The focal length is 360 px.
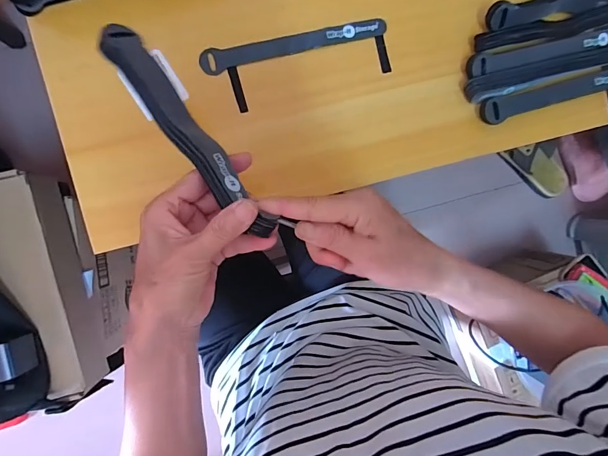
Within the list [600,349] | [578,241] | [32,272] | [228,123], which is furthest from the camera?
[578,241]

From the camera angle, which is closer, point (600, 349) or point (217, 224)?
point (217, 224)

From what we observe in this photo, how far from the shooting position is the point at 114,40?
272 millimetres

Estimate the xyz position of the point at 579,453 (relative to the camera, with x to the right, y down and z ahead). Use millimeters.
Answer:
(155, 127, 196)

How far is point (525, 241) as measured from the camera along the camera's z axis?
0.951 metres

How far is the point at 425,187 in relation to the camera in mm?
992

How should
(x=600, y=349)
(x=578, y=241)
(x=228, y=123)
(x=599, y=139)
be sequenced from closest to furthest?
(x=600, y=349) < (x=228, y=123) < (x=599, y=139) < (x=578, y=241)

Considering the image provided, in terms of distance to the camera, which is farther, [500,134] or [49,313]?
[49,313]

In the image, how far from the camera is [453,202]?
3.286 feet

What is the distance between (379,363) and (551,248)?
83.4 centimetres

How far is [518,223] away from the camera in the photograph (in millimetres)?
945

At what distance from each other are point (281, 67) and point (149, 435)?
0.354m

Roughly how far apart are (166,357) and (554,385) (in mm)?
300

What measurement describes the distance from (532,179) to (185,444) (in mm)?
951

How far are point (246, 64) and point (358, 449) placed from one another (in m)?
0.364

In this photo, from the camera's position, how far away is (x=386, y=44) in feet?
1.285

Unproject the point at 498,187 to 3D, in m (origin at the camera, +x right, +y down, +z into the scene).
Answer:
(0.522, -0.108, 0.941)

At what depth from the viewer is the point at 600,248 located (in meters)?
0.859

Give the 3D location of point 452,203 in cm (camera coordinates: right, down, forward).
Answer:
(42.3, -7.0, 100.2)

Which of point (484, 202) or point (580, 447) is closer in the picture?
point (580, 447)

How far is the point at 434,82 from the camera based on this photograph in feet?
1.300

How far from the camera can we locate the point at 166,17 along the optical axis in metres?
0.390

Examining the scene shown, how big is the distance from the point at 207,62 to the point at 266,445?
359 millimetres
